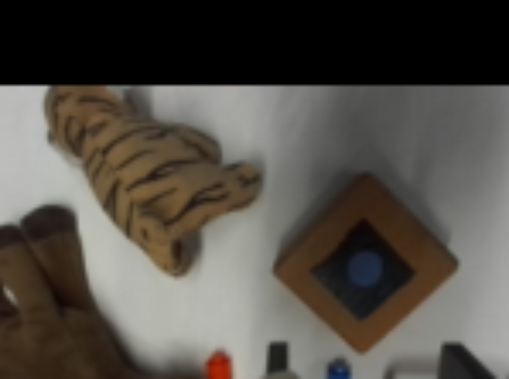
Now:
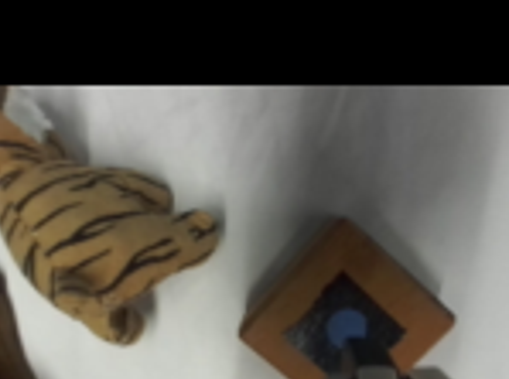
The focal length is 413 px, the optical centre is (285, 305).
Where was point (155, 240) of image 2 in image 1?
[210, 184]
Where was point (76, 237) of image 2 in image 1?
[151, 176]
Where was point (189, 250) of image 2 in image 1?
[237, 195]
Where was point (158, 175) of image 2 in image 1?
[210, 133]
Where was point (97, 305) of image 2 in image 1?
[164, 234]
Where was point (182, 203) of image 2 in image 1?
[229, 157]
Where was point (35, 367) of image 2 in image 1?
[97, 295]
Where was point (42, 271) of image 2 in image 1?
[122, 203]
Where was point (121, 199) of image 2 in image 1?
[184, 149]
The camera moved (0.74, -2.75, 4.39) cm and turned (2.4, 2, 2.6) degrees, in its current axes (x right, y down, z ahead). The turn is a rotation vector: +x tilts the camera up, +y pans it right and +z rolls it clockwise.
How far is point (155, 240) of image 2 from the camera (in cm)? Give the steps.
In image 1: (210, 184)
Lens distortion: small
Corrected for the turn = (210, 184) rotated by (-2.4, -2, -2.6) degrees = (191, 206)
Shift in x = 191 - 155 = 36 px
Pixels from centre = 191 - 285 = -94 px
Depth = (focal length * move right - pixels from centre * move ahead) / shift = (413 * 0.74 - (-94) * 4.39) / 36 = (305.62 - (-412.66)) / 36 = 718.28 / 36 = 20.0 cm
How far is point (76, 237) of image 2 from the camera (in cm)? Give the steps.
In image 1: (151, 176)
Lens distortion: small
Corrected for the turn = (151, 176) rotated by (-2.4, -2, -2.6) degrees = (131, 200)
Shift in x = 131 - 76 = 55 px
Pixels from centre = 131 - 285 = -154 px
Depth = (focal length * move right - pixels from centre * move ahead) / shift = (413 * 0.74 - (-154) * 4.39) / 55 = (305.62 - (-676.06)) / 55 = 981.68 / 55 = 17.8 cm
